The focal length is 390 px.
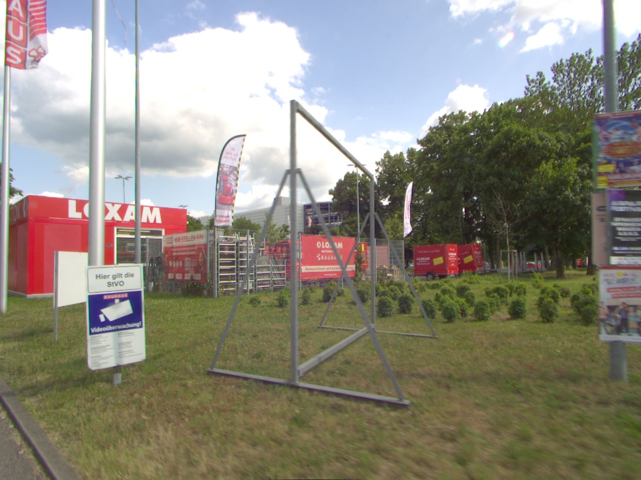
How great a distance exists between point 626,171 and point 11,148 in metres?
13.9

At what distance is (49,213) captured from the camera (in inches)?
564

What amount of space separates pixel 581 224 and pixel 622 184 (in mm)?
29435

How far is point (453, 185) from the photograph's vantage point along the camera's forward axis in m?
53.2

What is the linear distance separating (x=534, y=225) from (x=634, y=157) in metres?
25.7

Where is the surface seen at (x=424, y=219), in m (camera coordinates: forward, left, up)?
(75.17, -19.69, 3.66)

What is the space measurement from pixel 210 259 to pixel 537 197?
22972mm

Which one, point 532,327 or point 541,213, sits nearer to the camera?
point 532,327

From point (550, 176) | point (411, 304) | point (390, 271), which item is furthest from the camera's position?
point (550, 176)

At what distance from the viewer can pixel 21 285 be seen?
1486 centimetres

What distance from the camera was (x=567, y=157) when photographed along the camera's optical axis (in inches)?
1144

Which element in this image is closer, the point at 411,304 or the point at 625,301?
the point at 625,301

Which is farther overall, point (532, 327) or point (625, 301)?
point (532, 327)

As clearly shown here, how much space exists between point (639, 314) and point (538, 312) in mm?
6172

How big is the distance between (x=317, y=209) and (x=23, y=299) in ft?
43.9

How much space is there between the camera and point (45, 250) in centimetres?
1421

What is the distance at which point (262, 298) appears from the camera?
42.5 feet

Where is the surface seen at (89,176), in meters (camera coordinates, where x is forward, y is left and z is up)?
(5.11, 3.03, 0.80)

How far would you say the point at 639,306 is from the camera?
448 cm

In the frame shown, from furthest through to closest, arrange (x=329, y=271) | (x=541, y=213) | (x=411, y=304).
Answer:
(x=541, y=213) > (x=329, y=271) > (x=411, y=304)

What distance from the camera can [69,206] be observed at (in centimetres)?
1484

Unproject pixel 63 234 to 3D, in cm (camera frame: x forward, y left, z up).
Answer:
(1463, 969, 21)

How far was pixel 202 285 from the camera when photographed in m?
13.4
